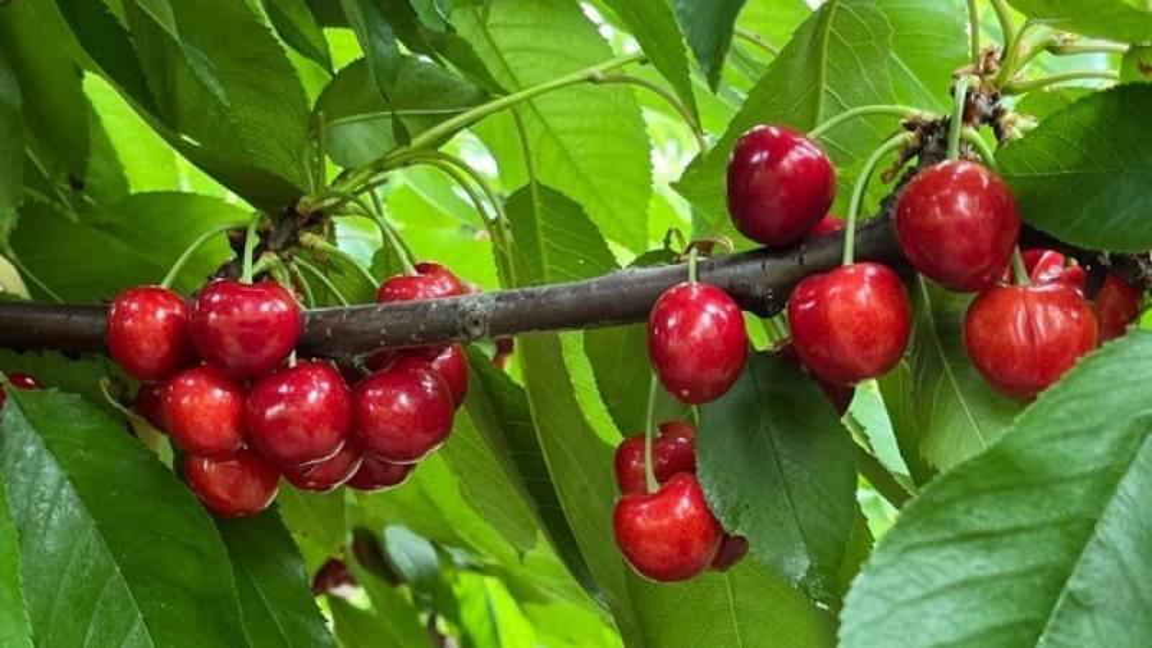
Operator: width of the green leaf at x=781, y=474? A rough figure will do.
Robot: 1 inch
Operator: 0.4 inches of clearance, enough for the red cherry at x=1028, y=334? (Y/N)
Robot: N
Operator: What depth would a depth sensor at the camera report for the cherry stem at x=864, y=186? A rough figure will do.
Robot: 15 inches
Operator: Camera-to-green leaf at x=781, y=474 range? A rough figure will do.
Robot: 15 inches
